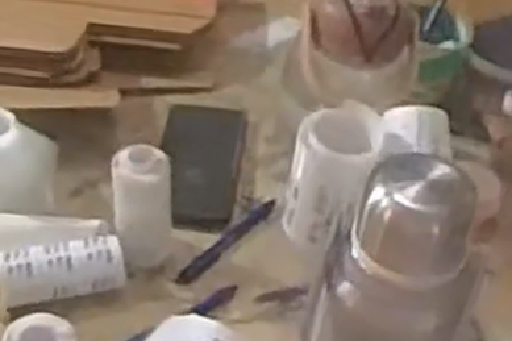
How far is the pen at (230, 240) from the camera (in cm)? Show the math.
Edges: (177, 283), (274, 199)
Actual span across the view ≈ 11.0 cm
Span in pixels = √((274 - 177)² + (283 - 199)²) = 128 px
Focal length ≈ 1040 px
Distance from the camera = focal length · actual span / span in pixels = 1040 · 11.0 / 128 = 89.4 cm
